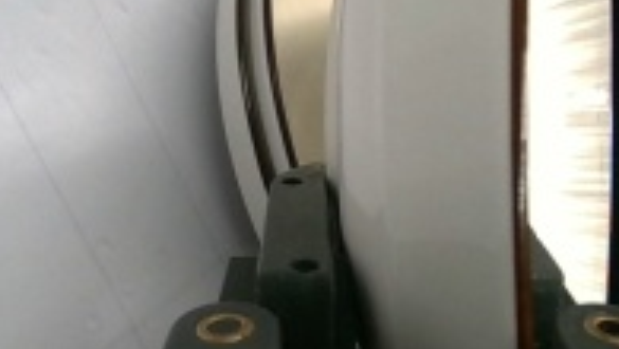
Give the depth of the surface at column 163, row 46 relative to the camera. Give it in centimetres. Roughly is fine. 17 cm
From the camera's point of view, is the surface at column 17, row 245 more than 25 cm away? No
Estimate how far the surface at column 58, row 112 lies from the surface at column 115, row 283 in the physical scene. Give it in centimetres. Roughly is fine. 4 cm
What's the straight distance from the surface at column 163, row 46 over to the surface at column 36, row 90, in centimetres? Roughly is fine. 4 cm
Report the depth value at the surface at column 58, row 112. Give it in centimetres. Roughly is fine. 14 cm
Depth to the surface at column 115, row 283, please. Give it in centimetres. Roughly is fine. 14 cm
The surface at column 36, row 90 or the surface at column 455, row 268: which one is nearer the camera? The surface at column 455, row 268
What's the depth of the surface at column 322, row 264 in this frame, in centimetres? Roughly is fine. 8 cm
